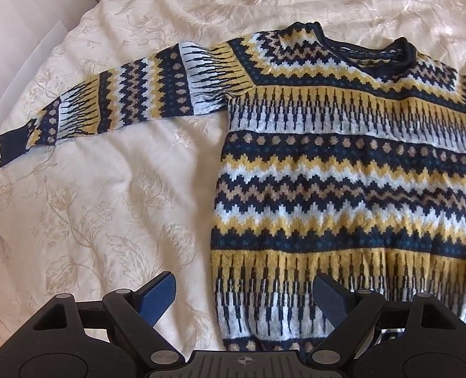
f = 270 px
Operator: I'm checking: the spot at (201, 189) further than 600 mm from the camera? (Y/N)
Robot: N
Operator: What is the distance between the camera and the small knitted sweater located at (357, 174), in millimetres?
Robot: about 291 mm
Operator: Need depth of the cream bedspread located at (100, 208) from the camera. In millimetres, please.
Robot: about 323 mm
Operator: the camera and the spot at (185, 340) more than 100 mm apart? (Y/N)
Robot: Y
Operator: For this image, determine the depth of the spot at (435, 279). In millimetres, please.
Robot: about 229 mm
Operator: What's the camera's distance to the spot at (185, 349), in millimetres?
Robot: about 251 mm
